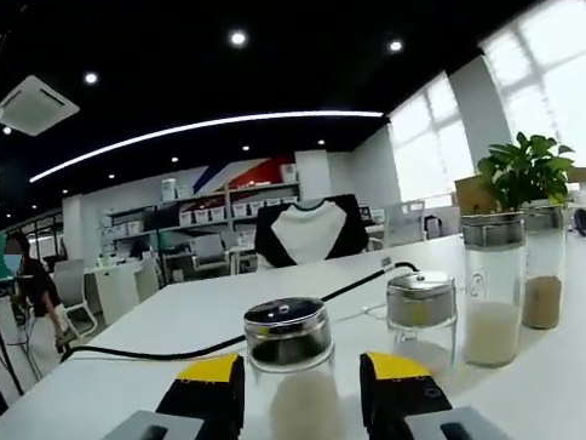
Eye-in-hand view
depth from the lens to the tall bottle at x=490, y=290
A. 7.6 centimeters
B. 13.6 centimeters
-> B. 13.6 centimeters
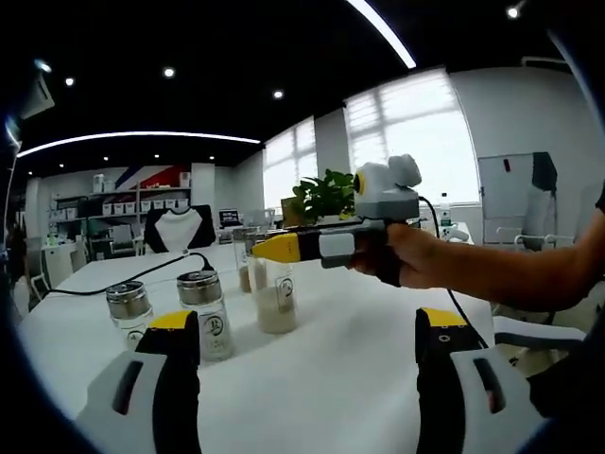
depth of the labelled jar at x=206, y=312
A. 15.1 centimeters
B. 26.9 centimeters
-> A. 15.1 centimeters
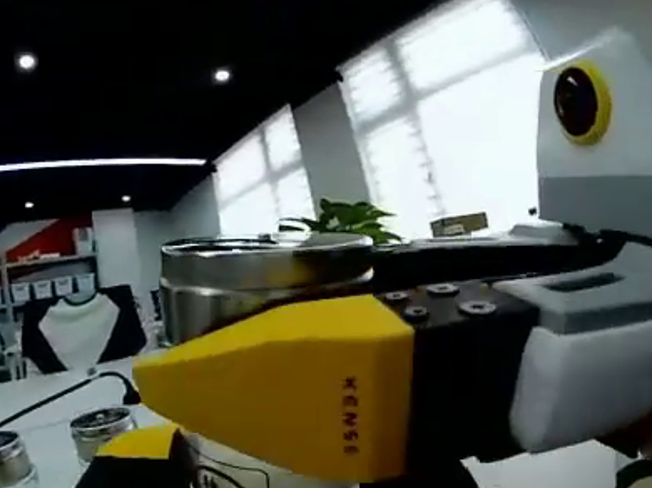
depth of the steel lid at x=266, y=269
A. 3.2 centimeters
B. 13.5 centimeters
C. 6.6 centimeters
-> C. 6.6 centimeters
